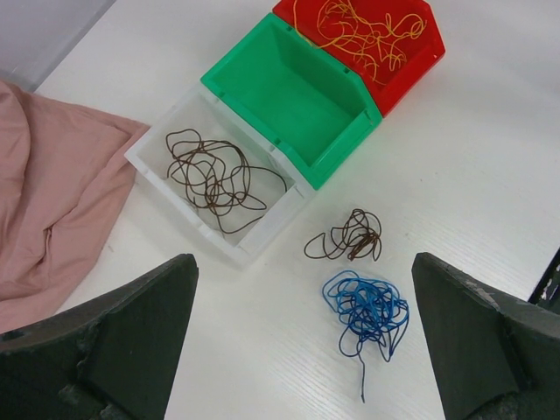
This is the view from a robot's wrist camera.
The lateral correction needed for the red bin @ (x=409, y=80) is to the right.
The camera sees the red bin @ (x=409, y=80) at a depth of 46 cm.
